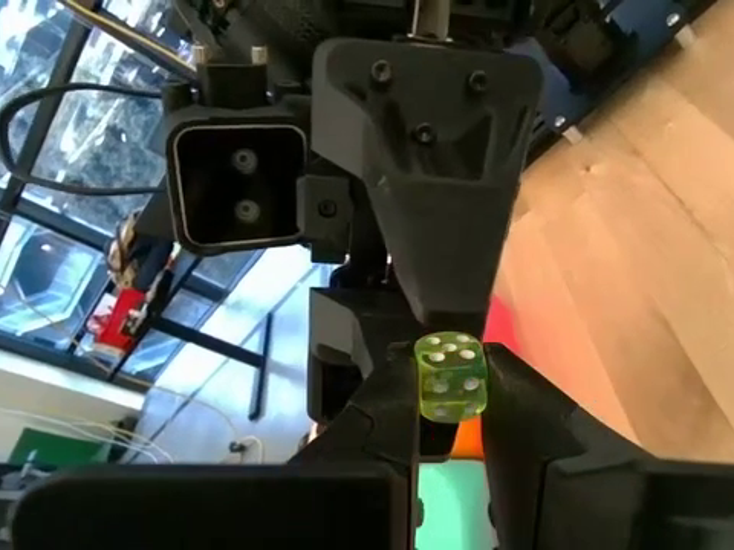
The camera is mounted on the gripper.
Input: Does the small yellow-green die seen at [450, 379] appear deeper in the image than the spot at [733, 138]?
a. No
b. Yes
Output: a
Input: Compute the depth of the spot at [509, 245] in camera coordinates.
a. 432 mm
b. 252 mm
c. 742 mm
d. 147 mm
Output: a
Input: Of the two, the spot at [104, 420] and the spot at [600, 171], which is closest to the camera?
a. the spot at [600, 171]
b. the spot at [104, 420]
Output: a
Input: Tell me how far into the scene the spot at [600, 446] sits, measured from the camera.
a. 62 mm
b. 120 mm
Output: a
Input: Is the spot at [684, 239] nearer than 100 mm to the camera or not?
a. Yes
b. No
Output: b
